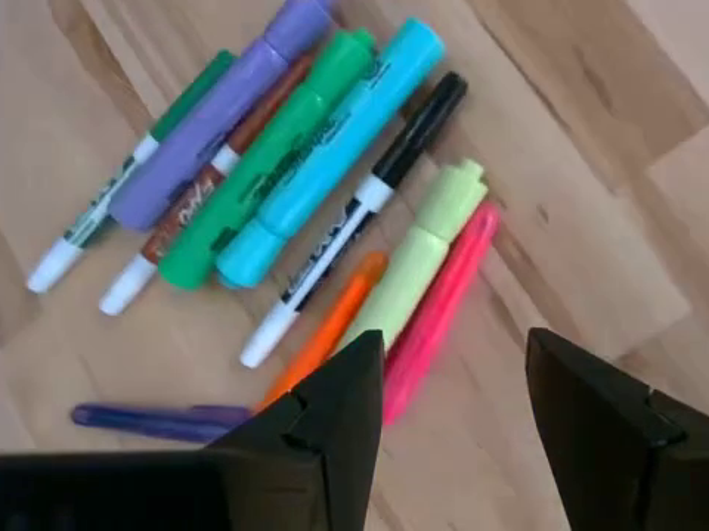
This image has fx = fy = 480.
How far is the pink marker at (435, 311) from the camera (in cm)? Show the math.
Physical size ≈ 1.3 cm
Edge pixels: (419, 302), (451, 321)
Size in pixels = √((451 − 419)² + (321 − 302)²) = 37 px
Depth = focal length × physical size ÷ size in pixels = 480 × 1.3 ÷ 37 = 16.9 cm
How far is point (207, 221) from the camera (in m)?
0.19
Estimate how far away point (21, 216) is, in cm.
22.3
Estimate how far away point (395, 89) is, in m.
0.17
